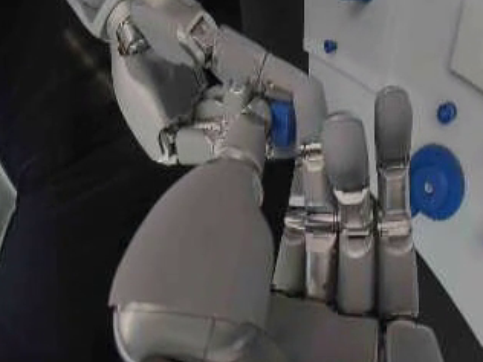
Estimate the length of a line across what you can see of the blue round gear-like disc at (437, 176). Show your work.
Real size ≈ 5.8 cm
Opposite edges: (437, 144), (437, 220)
Apparent size = 220 - 144 = 76 px
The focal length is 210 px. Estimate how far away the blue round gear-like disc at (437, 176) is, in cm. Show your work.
Depth = focal length × real size / apparent size = 210 × 5.8 / 76 = 16.0 cm
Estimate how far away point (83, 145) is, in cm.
107.2
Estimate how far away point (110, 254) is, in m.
0.655
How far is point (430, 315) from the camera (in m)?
0.203
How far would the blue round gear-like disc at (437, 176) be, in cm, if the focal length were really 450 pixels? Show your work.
Depth = focal length × real size / apparent size = 450 × 5.8 / 76 = 34.3 cm
